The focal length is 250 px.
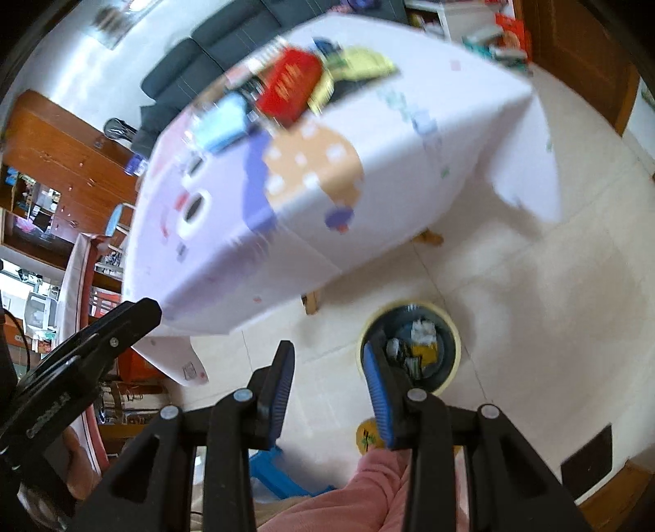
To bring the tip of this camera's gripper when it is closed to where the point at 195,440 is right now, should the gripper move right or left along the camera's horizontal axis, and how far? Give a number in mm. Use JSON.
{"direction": "left", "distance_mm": 45}

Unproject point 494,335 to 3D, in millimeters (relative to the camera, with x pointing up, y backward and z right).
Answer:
(-165, -638, 508)

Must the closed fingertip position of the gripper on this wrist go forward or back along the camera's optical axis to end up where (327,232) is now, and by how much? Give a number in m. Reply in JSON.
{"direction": "forward", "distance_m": 0.118}

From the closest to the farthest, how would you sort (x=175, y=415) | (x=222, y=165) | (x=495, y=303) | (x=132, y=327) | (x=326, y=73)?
(x=175, y=415)
(x=132, y=327)
(x=326, y=73)
(x=222, y=165)
(x=495, y=303)

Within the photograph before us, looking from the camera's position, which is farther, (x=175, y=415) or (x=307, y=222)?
(x=307, y=222)

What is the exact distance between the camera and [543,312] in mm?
577

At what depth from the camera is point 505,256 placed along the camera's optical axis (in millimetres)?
677

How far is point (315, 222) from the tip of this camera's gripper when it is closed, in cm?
13.5

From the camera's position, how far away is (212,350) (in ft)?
3.569

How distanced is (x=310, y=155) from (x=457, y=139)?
0.456 ft

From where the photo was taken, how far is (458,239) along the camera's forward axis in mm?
762

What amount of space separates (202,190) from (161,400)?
57.04 inches

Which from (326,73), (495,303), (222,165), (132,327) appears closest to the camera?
(132,327)

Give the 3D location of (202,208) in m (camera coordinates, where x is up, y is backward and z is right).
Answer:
(0.091, -0.277, -0.160)

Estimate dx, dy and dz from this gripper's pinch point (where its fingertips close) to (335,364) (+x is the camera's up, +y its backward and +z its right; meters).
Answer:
(-0.248, -0.701, 0.019)

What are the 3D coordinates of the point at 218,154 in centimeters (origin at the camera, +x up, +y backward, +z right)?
(18.4, -30.4, -16.0)

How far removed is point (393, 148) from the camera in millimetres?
181

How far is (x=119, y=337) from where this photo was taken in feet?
0.294

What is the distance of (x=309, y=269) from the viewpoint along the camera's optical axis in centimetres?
30.1

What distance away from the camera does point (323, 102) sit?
219mm

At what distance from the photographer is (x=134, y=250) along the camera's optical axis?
1.199 ft

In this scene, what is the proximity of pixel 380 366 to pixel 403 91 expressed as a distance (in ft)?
0.844

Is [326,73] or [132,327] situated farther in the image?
[326,73]

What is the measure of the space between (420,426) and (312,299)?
0.713 metres

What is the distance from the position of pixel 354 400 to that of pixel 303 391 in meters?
0.196

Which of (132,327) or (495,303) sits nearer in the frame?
(132,327)

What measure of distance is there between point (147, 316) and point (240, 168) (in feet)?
0.718
